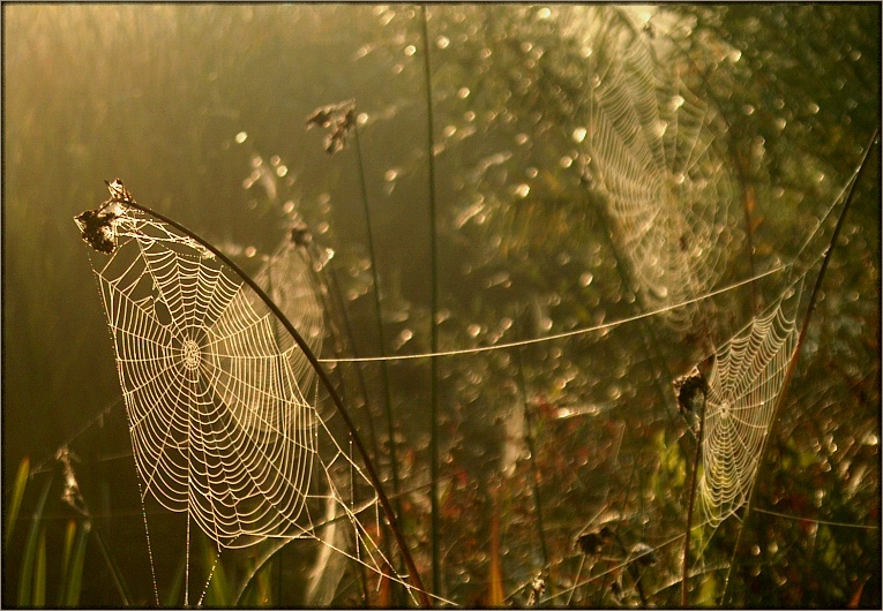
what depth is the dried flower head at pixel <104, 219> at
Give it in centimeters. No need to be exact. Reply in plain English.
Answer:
From where the picture was taken, the dried flower head at pixel <104, 219> is about 84 centimeters away.
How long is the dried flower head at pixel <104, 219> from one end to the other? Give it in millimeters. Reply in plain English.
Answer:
Judging from the image, the dried flower head at pixel <104, 219> is about 50 millimeters long.
